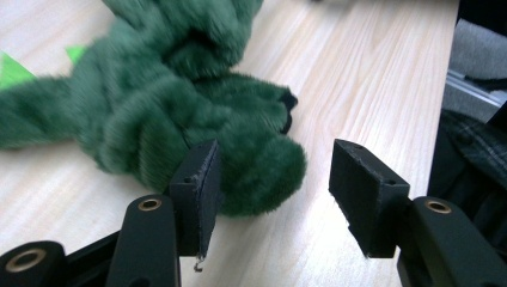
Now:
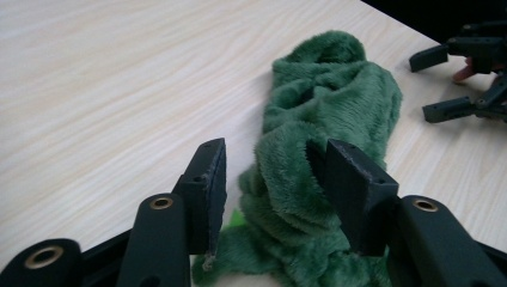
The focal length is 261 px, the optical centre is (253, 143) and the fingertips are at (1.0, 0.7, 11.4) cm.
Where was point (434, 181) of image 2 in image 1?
[322, 60]
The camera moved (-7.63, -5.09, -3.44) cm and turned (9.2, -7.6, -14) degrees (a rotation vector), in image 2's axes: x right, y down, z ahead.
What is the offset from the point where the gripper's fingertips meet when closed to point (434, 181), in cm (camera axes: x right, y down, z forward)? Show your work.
Match in image 1: (322, 60)
Lens distortion: small
Without the rotation = (322, 60) rotated by (-9.2, 7.6, 14) degrees = (371, 124)
Disparity in x = 371 - 434 = -63 px
Pixels from centre = 371 - 253 = 118 px
Depth = (focal length * move right - pixels from centre * move ahead) / disparity = (261 * (-7.63) - 118 * (-3.44)) / (-63) = (-1991.43 - (-405.92)) / (-63) = -1585.51 / (-63) = 25.2 cm
Right of the camera ≈ 17.7 cm
Down from the camera ≈ 3.7 cm
Offset = (right, down, depth) - fingertips = (17.7, 3.7, 25.2) - (1.0, 0.7, 11.4) = (16.7, 3.0, 13.8) cm
Would the fingertips close on that exact spot? no
